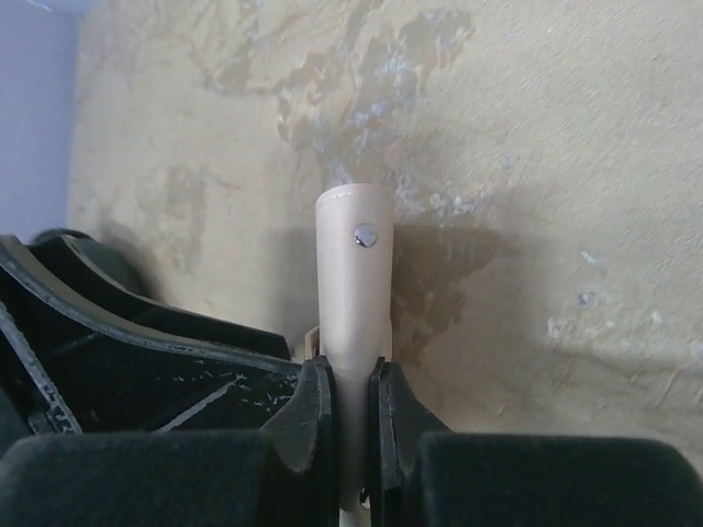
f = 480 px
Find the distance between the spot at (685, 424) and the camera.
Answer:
Maybe 123 mm.
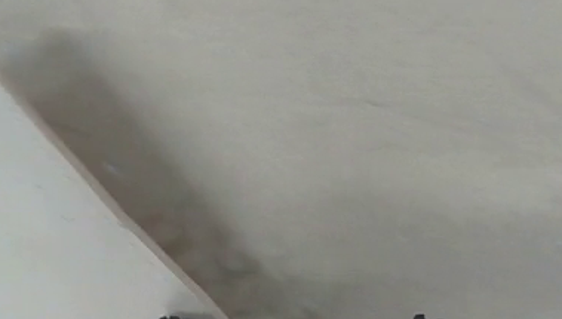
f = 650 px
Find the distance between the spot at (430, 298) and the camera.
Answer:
Maybe 176 mm.
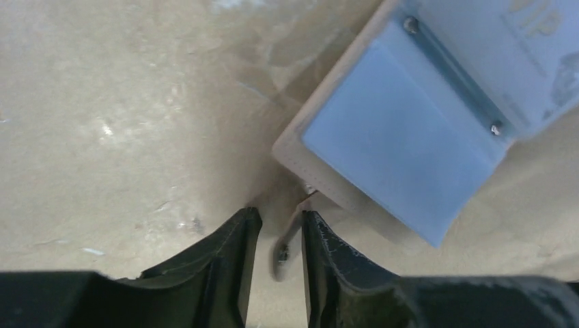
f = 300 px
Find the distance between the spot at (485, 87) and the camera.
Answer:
Maybe 131 mm.
